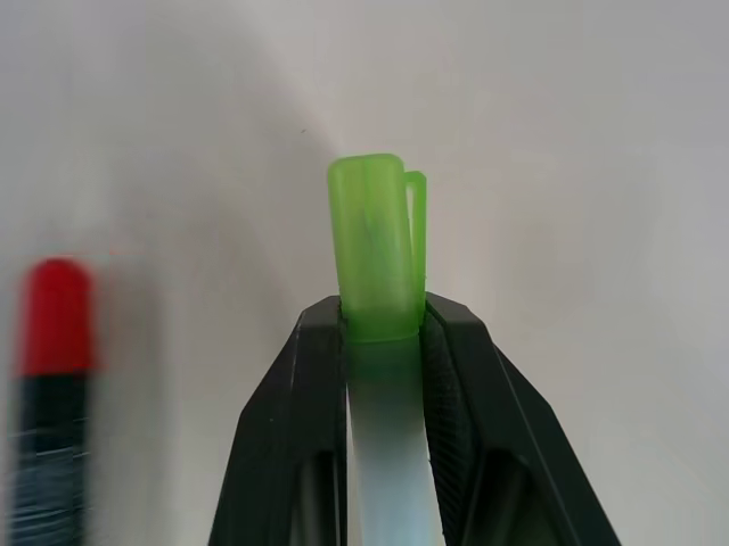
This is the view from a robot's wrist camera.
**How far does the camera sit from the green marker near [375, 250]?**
Somewhere near 0.083 m.

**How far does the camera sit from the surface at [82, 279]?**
Somewhere near 0.149 m.

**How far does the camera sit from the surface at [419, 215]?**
Somewhere near 0.086 m.

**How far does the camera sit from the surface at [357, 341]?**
Somewhere near 0.085 m.

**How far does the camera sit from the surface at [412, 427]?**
Somewhere near 0.086 m.

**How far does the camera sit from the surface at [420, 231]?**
Somewhere near 0.086 m.

